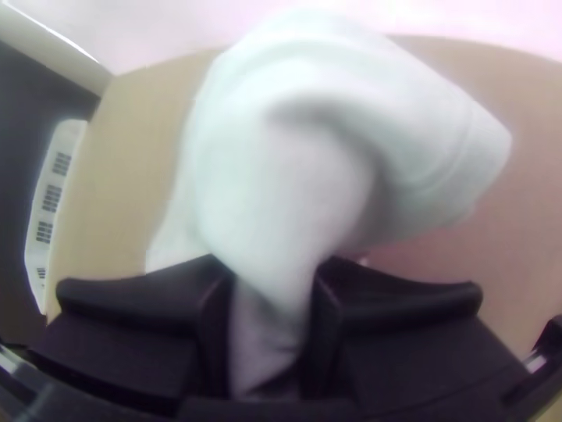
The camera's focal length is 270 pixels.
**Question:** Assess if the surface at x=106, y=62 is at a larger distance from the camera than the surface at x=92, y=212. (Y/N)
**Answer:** Y

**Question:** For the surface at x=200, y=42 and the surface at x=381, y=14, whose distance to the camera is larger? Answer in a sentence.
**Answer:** Of the surface at x=200, y=42 and the surface at x=381, y=14, the more distant from the viewpoint is the surface at x=200, y=42.

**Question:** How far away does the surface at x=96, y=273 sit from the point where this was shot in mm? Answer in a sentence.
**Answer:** Seen from the camera, the surface at x=96, y=273 lies at a depth of 362 millimetres.

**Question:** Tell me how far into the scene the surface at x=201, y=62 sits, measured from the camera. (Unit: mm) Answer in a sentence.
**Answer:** The camera is separated from the surface at x=201, y=62 by 345 millimetres.

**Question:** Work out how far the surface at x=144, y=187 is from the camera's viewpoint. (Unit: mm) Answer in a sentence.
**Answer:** The surface at x=144, y=187 appears at a camera distance of 339 millimetres.

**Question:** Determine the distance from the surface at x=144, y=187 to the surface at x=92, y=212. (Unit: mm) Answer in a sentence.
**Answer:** The vector from the surface at x=144, y=187 to the surface at x=92, y=212 has a length of 170 millimetres.

